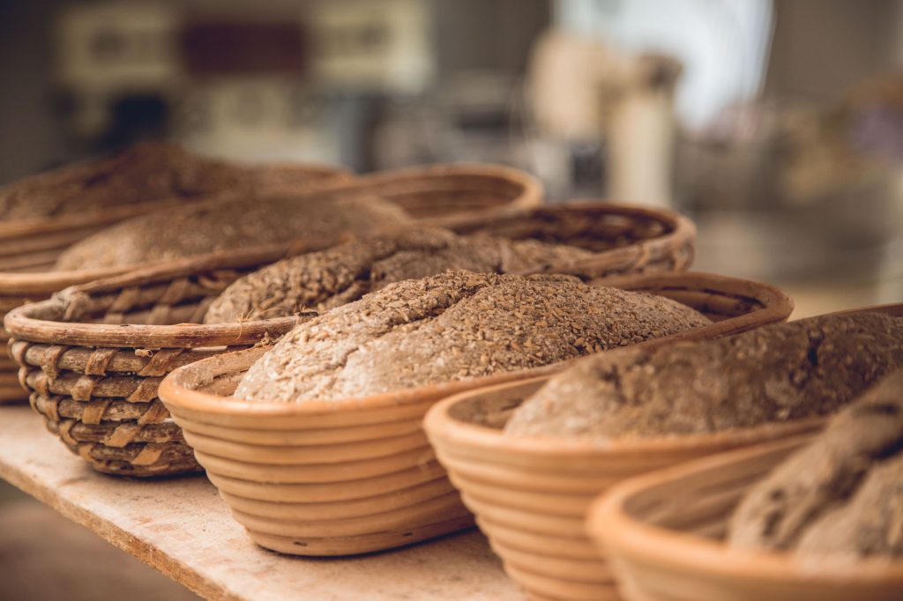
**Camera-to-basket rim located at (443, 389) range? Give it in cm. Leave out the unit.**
59.6

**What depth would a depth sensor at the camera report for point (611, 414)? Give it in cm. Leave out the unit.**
54.9

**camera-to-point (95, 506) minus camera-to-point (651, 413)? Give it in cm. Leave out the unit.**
19.1

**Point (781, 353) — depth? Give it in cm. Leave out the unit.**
57.3

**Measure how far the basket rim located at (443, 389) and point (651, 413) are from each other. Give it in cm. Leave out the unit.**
8.7

